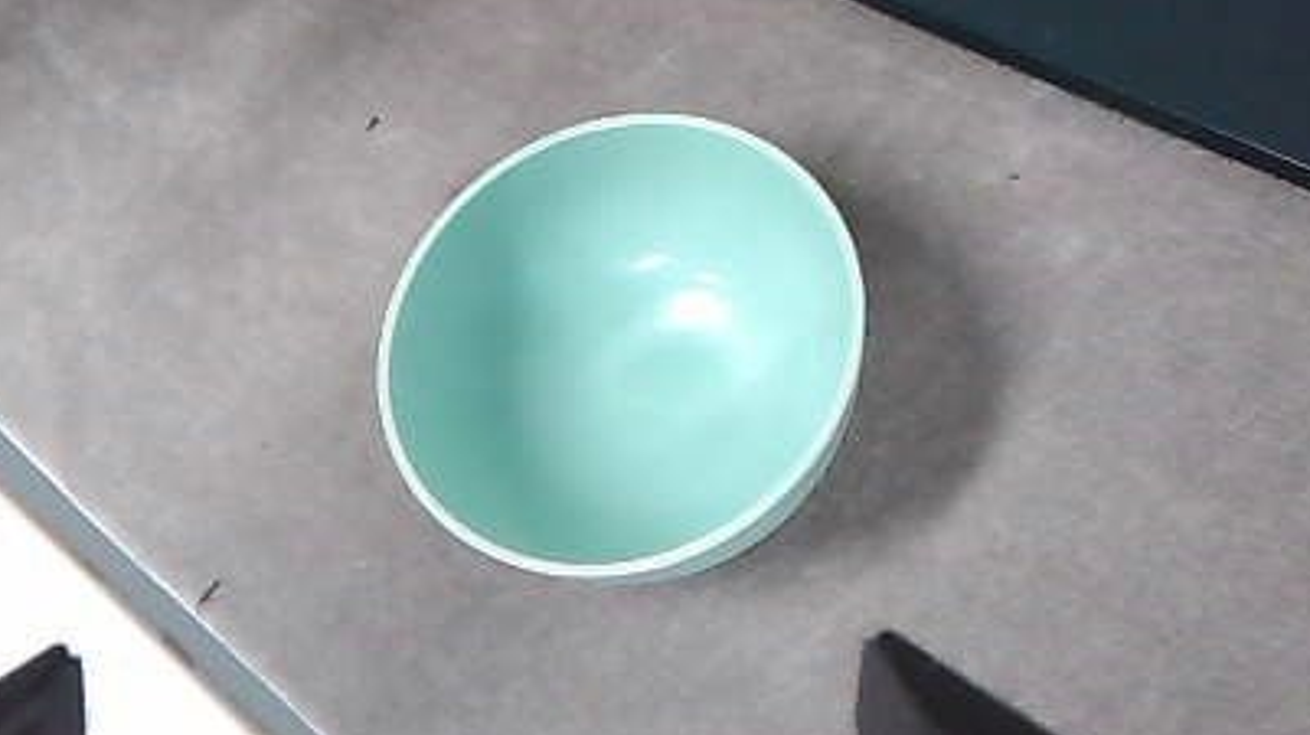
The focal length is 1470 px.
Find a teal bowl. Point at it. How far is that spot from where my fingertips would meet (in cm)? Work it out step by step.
Where the fingertips would meet: pixel (482, 685), depth ≈ 12.3 cm
Teal bowl: pixel (622, 338), depth ≈ 40.4 cm
Forward = object depth - fingertip depth = 40.4 - 12.3 = 28.1 cm
Right of the fingertips ≈ 4.1 cm
Down from the fingertips ≈ -2.8 cm
Total distance = sqrt(forward^2 + right^2 + down^2) = sqrt(28.1^2 + 4.1^2 + (-2.8)^2) = 28.5 cm
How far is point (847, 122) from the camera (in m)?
0.41
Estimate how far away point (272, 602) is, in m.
0.42
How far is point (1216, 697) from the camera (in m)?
0.32
